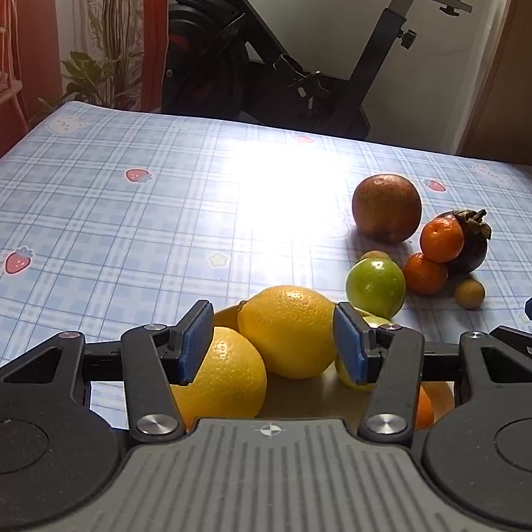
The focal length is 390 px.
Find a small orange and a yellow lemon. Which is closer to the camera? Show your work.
Small orange: at (425, 277), depth: about 29.4 cm
Yellow lemon: at (286, 321), depth: about 20.9 cm
Depths: 20.9 < 29.4
Closer to the camera: yellow lemon
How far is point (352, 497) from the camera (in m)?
0.043
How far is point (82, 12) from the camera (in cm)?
74.2
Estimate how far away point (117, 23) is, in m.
0.856
